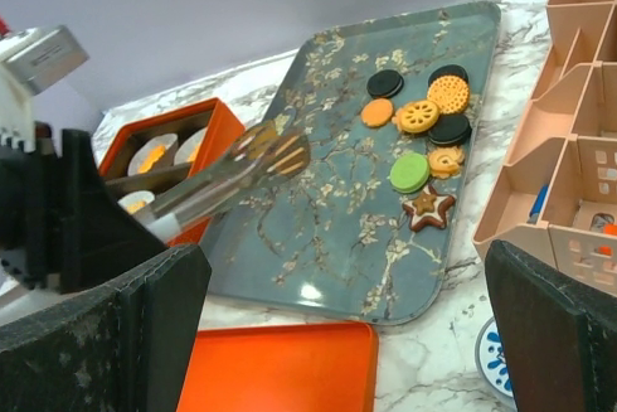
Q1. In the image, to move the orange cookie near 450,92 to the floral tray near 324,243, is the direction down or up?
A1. down

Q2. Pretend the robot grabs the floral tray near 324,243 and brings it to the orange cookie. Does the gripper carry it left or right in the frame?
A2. right

